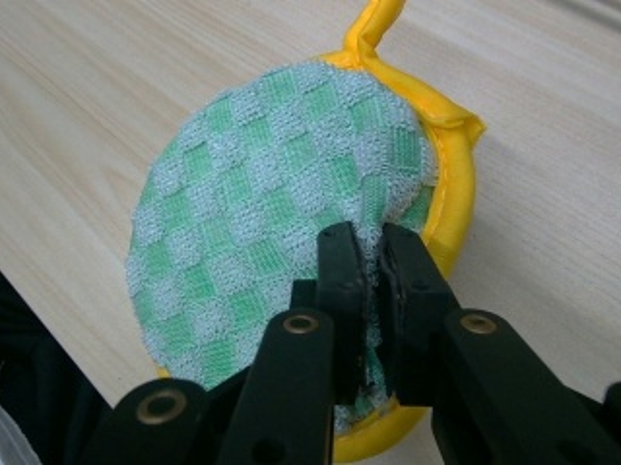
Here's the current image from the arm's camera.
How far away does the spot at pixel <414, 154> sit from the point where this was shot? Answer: 93 millimetres.
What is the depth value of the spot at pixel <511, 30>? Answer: 154 millimetres.
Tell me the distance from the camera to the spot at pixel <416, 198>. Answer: 99 millimetres.
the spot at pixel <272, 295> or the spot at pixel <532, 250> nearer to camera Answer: The spot at pixel <272, 295>.
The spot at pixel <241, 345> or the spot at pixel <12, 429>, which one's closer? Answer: The spot at pixel <241, 345>.
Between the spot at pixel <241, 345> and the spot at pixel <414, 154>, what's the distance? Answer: 59 millimetres.
